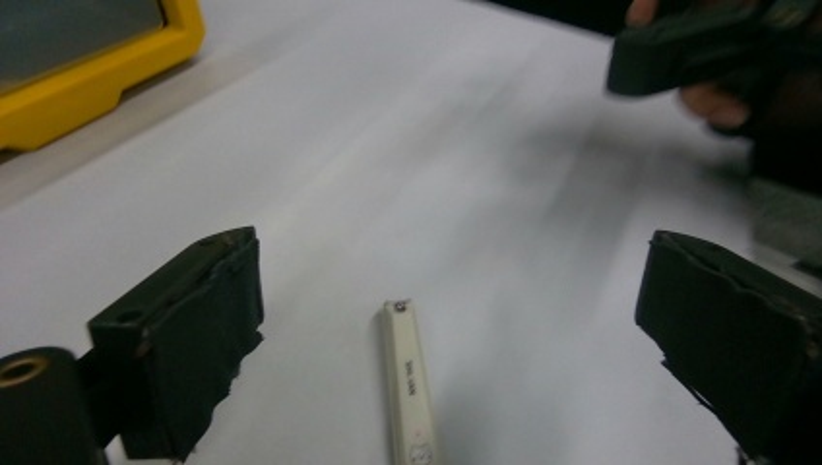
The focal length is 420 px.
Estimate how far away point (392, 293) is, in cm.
18.5
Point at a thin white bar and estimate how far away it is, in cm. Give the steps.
Position in the image: (406, 382)
Edges: (386, 385), (427, 381)
Size in the image = √((427 - 386)² + (385 - 381)²) = 41 px
Actual size ≈ 1.5 cm
Distance from the camera = focal length · actual size / size in the image = 420 · 1.5 / 41 = 15.4 cm
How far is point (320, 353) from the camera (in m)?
0.164
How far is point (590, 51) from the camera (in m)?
0.357
